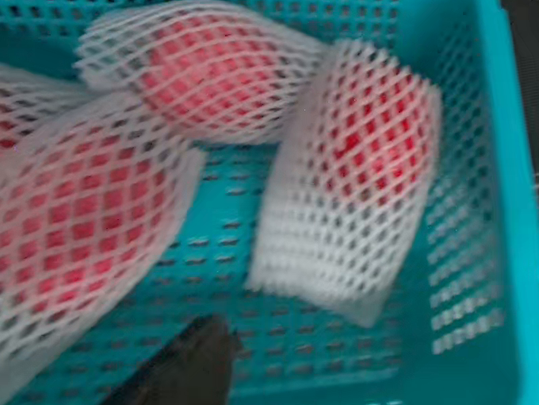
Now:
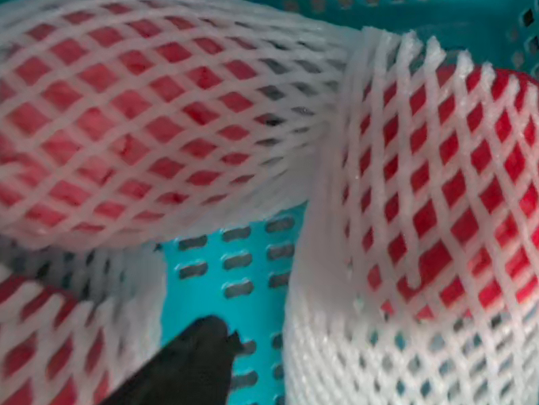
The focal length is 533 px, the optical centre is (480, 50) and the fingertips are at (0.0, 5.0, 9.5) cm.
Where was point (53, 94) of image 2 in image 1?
[168, 47]
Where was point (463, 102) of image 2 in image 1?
[378, 72]
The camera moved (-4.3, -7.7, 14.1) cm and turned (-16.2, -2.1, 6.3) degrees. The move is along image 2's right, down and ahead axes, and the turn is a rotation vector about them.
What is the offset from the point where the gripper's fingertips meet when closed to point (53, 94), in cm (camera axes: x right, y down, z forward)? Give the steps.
Same point in image 1: (168, 47)
Lens distortion: small
Corrected for the turn = (168, 47) rotated by (16.2, 2.1, -6.3) degrees = (177, -72)
Shift in y = -72 − 94 = -166 px
Pixels from centre = -72 − 50 = -122 px
Depth = (focal length × move down − pixels from centre × move ahead) ÷ shift = (533 × (-7.7) − (-122) × 14.1) ÷ (-166) = (-4104.1 − (-1720.2)) ÷ (-166) = -2383.9 ÷ (-166) = 14.4 cm
Right of the camera = (x − centre x) × depth ÷ focal length = (53 − 480) × 14.4 ÷ 533 = -11.5 cm
Down from the camera = (y − centre y) × depth ÷ focal length = (94 − 50) × 14.4 ÷ 533 = 1.2 cm
Offset = (right, down, depth) − fingertips = (-11.5, 1.2, 14.4) − (0.0, 5.0, 9.5) = (-11.5, -3.8, 4.9) cm
Between the fingers? no
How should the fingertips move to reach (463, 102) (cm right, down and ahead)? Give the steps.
Same point in image 1: (378, 72)
Lens distortion: small
Corrected for the turn = (378, 72) rotated by (16.2, 2.1, -6.3) degrees = (390, -70)
Shift in y = -70 − 102 = -172 px
Pixels from centre = -70 − 50 = -120 px
Depth = (focal length × move down − pixels from centre × move ahead) ÷ shift = (533 × (-7.7) − (-120) × 14.1) ÷ (-172) = (-4104.1 − (-1692)) ÷ (-172) = -2412.1 ÷ (-172) = 14.0 cm
Right of the camera = (x − centre x) × depth ÷ focal length = (463 − 480) × 14.0 ÷ 533 = -0.4 cm
Down from the camera = (y − centre y) × depth ÷ focal length = (102 − 50) × 14.0 ÷ 533 = 1.4 cm
Offset = (right, down, depth) − fingertips = (-0.4, 1.4, 14.0) − (0.0, 5.0, 9.5) = (-0.4, -3.6, 4.5) cm
Between the fingers? no
